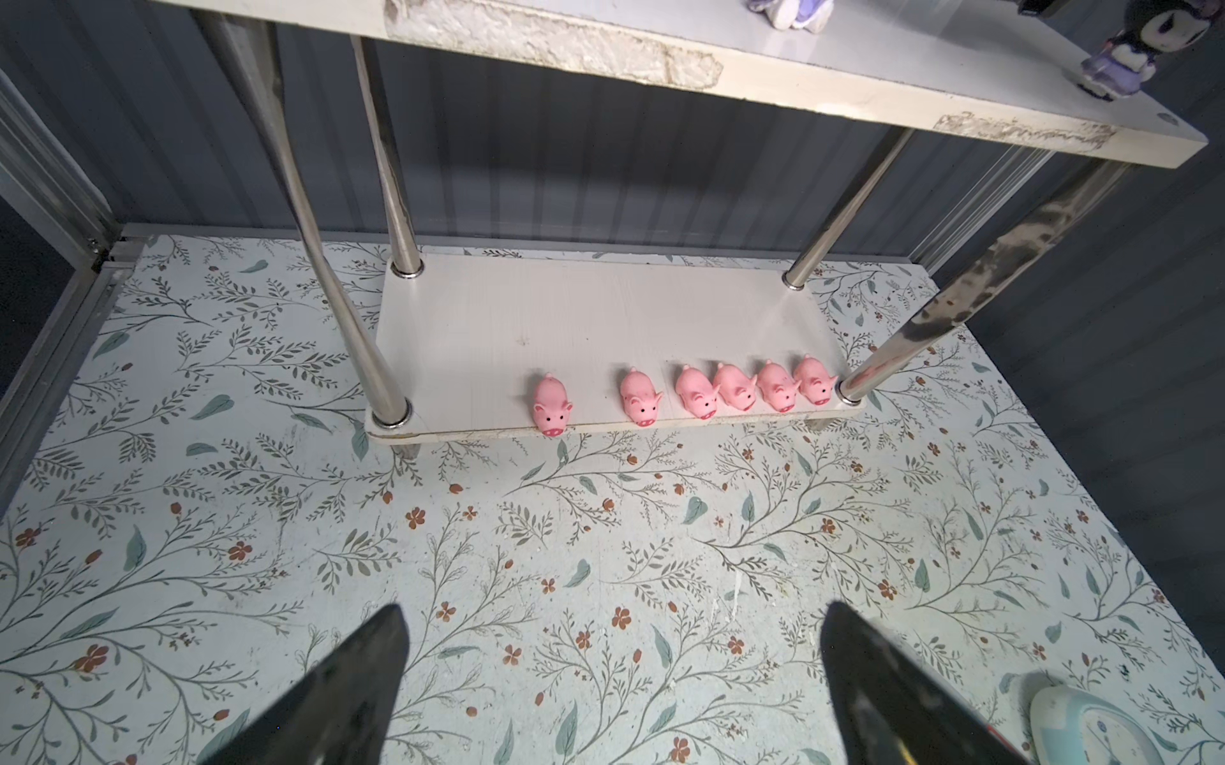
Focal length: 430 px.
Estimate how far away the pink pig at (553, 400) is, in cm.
35.6
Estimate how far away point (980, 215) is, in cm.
70.7
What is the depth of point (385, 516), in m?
0.37
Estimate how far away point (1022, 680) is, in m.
0.41
